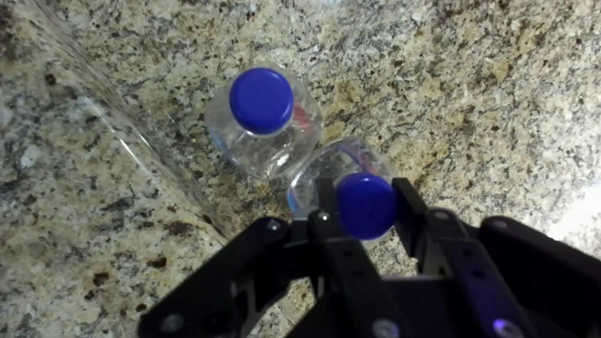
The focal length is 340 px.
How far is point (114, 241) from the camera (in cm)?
21.2
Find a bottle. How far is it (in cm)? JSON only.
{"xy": [264, 121], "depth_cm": 15.6}
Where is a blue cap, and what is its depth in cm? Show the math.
Location: (261, 99)
Opposite edges: (261, 68), (261, 134)
Size in the image = 134 - 68 = 66 px
True size ~ 3.0 cm
Depth = focal length * true size / size in the image = 340 * 3.0 / 66 = 15.5 cm
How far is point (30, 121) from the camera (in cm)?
21.0
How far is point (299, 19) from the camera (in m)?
0.34
